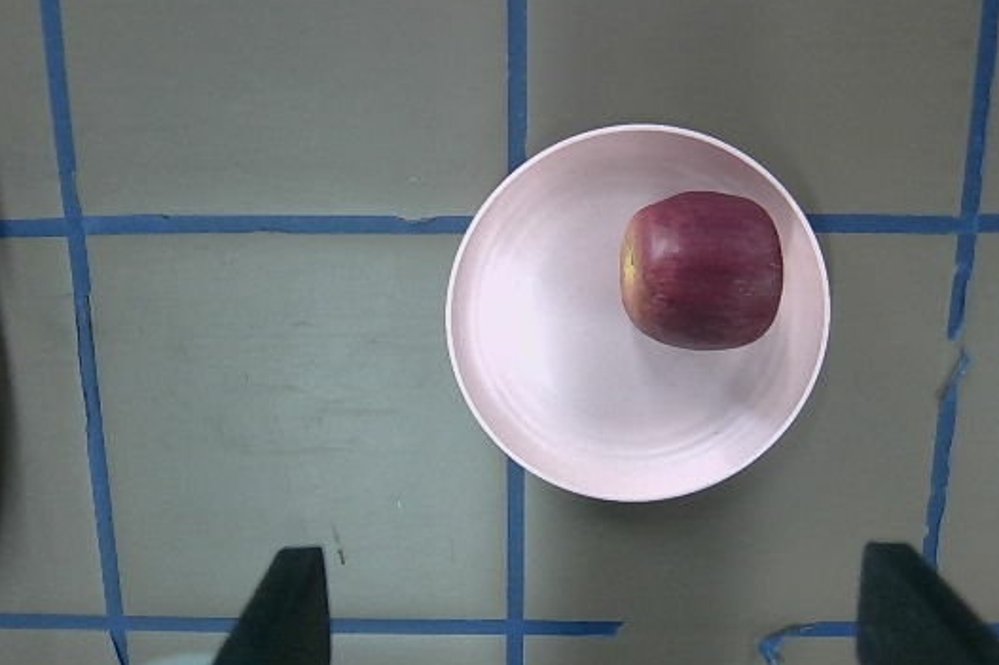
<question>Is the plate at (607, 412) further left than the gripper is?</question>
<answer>no</answer>
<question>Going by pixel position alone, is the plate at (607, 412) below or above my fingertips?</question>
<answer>Above.</answer>
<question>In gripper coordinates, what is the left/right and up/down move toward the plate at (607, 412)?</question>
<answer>Right by 2.5 centimeters, then down by 6.1 centimeters.</answer>
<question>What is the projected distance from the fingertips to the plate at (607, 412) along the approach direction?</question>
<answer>About 32.1 centimeters.</answer>
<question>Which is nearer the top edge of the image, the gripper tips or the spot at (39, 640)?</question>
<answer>The gripper tips.</answer>
